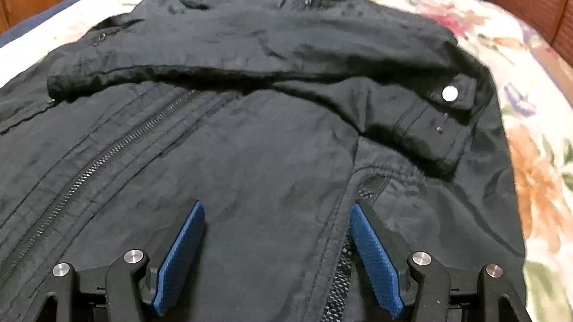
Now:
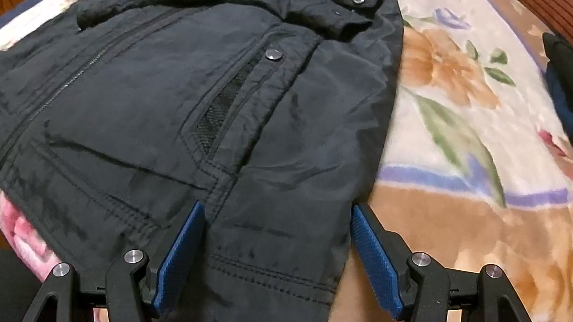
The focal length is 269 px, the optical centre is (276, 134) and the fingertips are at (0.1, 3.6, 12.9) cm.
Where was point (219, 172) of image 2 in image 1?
out of view
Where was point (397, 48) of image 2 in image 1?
[513, 196]
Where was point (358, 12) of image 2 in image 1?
[453, 116]
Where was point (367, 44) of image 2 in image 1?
[480, 189]
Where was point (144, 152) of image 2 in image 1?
out of view
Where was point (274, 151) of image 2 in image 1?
out of view
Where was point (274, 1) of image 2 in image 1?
[346, 98]
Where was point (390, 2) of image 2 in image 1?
[494, 108]
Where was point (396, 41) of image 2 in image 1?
[512, 180]
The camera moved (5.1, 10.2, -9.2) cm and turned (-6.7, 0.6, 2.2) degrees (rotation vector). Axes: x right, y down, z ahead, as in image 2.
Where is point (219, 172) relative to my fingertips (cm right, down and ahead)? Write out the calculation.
Match in image 1: out of view, so can't triangulate
Depth by eye ≈ 13.9 cm
Right of the camera = (x - centre x) · depth / focal length = (219 - 276) · 13.9 / 269 = -2.9 cm
Down from the camera = (y - centre y) · depth / focal length = (172 - 134) · 13.9 / 269 = 2.0 cm
From the fingertips = (right, down, depth) - fingertips = (-2.9, 2.0, 13.9) - (0.1, 3.6, 12.9) = (-3.0, -1.6, 1.0) cm
Between the fingers? maybe
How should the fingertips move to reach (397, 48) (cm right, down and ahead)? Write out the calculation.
Match in image 1: (513, 196)
Lens distortion: too large to triangulate
Depth by eye ≈ 22.4 cm
Right of the camera ≈ 11.3 cm
Down from the camera ≈ -8.1 cm
From the fingertips = (right, down, depth) - fingertips = (11.3, -8.1, 22.4) - (0.1, 3.6, 12.9) = (11.2, -11.7, 9.5) cm
Between the fingers? no
